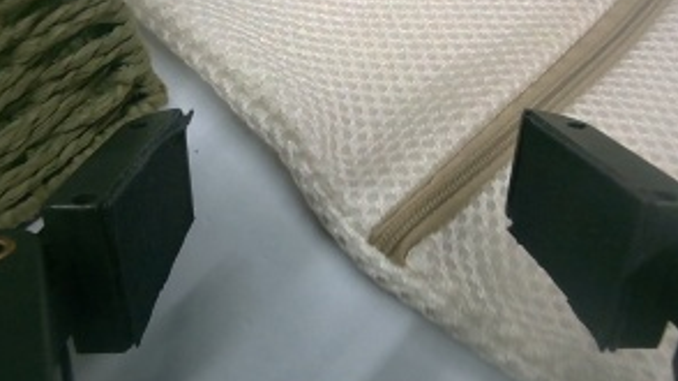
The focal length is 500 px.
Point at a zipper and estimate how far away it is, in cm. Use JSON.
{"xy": [448, 190], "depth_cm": 11.9}
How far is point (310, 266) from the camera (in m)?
0.117
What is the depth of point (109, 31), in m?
0.103
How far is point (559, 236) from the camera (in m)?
0.087
